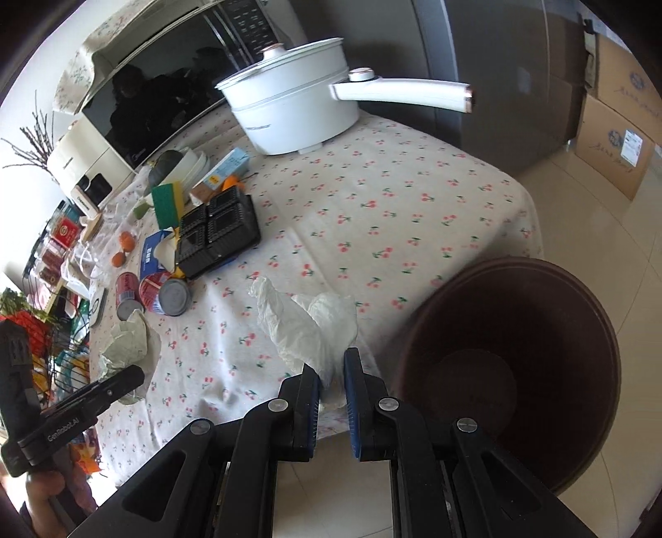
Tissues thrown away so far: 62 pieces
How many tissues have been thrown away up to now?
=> So far, 62 pieces have been thrown away.
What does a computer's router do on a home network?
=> It passes data between the devices at home and the internet.
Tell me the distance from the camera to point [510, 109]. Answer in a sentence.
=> The distance between the camera and point [510, 109] comes out to 0.353 m.
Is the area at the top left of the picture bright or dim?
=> Very bright
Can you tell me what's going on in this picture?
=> A black gripper holds a crumpled white tissue near a cluttered table with a white pot on it, beside an empty dark brown bin.
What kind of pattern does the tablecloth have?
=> Small red flowers on white
